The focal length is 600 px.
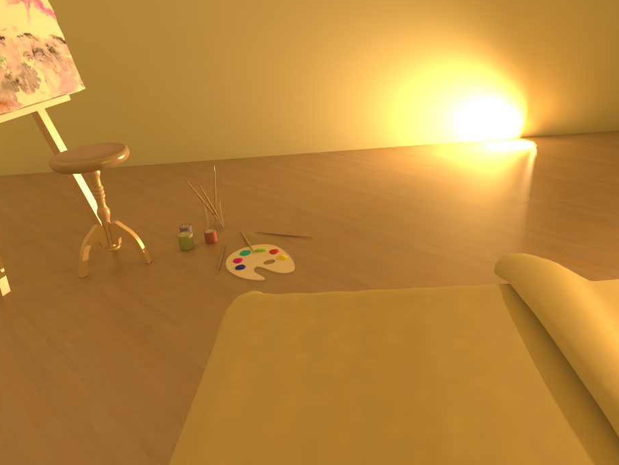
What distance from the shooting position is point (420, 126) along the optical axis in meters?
4.21

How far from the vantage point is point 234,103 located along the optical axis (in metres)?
4.23

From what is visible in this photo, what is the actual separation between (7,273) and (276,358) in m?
2.11

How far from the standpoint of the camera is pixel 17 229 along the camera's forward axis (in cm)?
345

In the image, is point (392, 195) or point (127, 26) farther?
point (127, 26)

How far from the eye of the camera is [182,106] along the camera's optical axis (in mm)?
4262

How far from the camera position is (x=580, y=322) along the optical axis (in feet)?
4.02

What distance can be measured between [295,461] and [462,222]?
2.11 meters

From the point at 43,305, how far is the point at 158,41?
2.23 meters

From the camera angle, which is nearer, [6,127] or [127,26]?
[127,26]

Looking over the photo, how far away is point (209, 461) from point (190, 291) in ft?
5.06

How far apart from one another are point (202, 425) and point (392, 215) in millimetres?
2125

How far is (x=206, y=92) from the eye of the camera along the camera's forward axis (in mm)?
4214

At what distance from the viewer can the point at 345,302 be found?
1508 millimetres

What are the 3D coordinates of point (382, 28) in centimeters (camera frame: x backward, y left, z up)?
(-396, -48, 134)

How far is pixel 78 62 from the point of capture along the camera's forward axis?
4.18 m

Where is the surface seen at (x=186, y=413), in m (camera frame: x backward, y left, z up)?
(-1.83, 0.37, -0.55)

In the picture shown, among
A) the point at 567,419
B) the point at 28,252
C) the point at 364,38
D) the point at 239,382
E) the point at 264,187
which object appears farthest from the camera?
the point at 364,38

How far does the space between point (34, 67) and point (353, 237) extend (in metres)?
1.77

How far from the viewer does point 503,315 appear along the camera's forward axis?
1.39 metres

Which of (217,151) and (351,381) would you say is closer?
(351,381)

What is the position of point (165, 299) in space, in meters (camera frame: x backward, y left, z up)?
(-2.51, 0.60, -0.28)

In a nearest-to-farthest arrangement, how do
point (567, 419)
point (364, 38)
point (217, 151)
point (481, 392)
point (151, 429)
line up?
point (567, 419), point (481, 392), point (151, 429), point (364, 38), point (217, 151)
